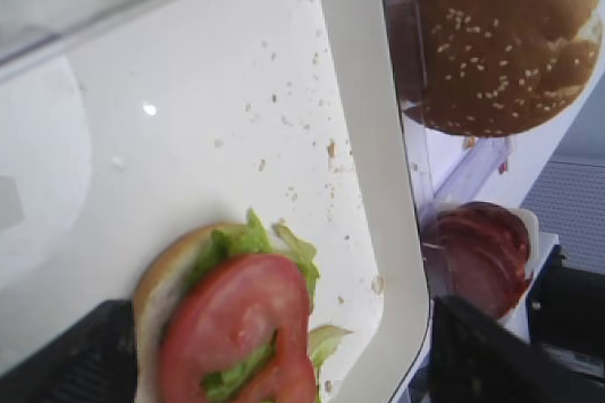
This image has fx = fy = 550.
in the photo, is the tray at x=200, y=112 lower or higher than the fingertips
higher
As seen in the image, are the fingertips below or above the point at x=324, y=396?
above
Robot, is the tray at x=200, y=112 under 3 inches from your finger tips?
no
